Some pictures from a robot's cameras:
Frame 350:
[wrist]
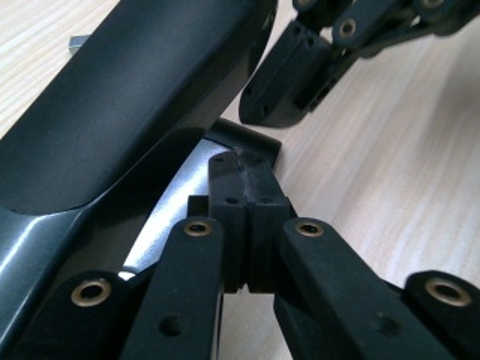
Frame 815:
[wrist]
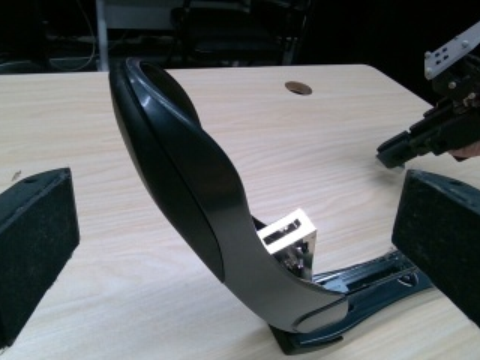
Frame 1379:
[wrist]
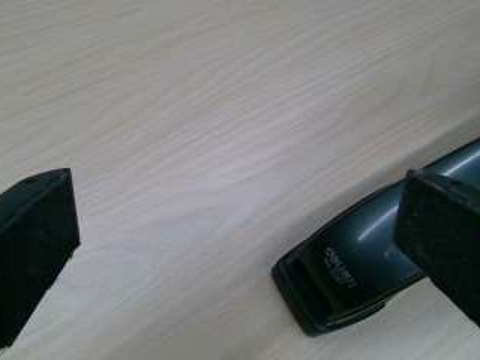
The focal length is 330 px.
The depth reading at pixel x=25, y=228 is 7 centimetres.
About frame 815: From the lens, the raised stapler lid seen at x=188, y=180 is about 8 centimetres away.
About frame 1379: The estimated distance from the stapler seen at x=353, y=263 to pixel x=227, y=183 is 10 centimetres.
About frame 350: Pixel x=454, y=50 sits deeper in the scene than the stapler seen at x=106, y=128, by 16 centimetres.
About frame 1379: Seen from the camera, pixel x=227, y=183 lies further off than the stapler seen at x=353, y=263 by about 7 centimetres.
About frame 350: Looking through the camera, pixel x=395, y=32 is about 10 centimetres away.
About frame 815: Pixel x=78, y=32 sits 181 centimetres from the camera.
